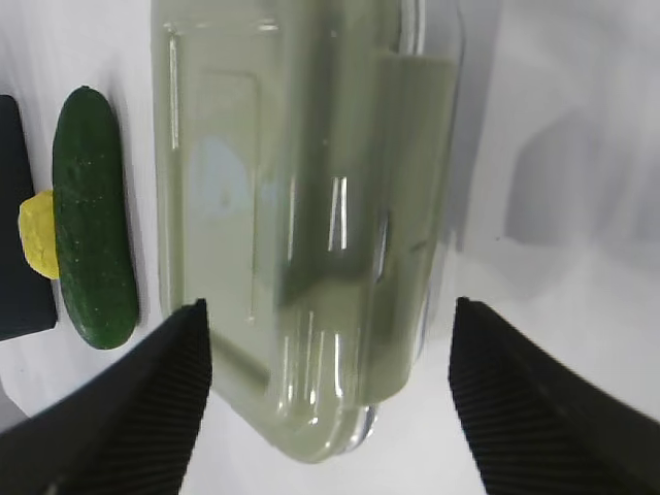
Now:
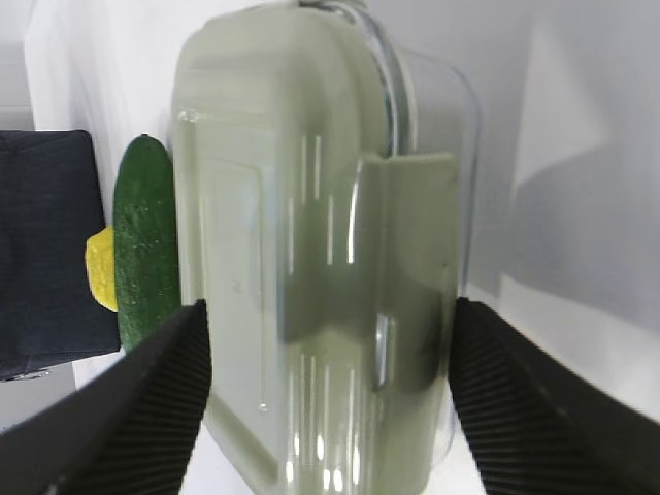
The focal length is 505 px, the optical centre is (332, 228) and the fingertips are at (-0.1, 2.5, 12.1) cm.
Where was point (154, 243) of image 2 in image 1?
[97, 199]
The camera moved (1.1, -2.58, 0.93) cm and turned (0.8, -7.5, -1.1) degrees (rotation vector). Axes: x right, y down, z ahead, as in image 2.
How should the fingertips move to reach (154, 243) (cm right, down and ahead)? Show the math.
In image 1: (97, 199)
Lens distortion: small
Corrected for the turn = (97, 199) rotated by (-0.8, 7.5, 1.1) degrees = (174, 204)
Shift in y = 204 - 243 = -39 px
Pixels from centre = 204 - 228 = -24 px
Depth = (focal length * move down - pixels from centre * move ahead) / shift = (505 * (-2.58) - (-24) * 0.93) / (-39) = (-1302.9 - (-22.32)) / (-39) = -1280.58 / (-39) = 32.8 cm
Right of the camera = (x - centre x) * depth / focal length = (154 - 332) * 32.8 / 505 = -11.6 cm
Down from the camera = (y - centre y) * depth / focal length = (243 - 228) * 32.8 / 505 = 1.0 cm
From the fingertips = (right, down, depth) - fingertips = (-11.6, 1.0, 32.8) - (-0.1, 2.5, 12.1) = (-11.5, -1.5, 20.7) cm
Between the fingers? no
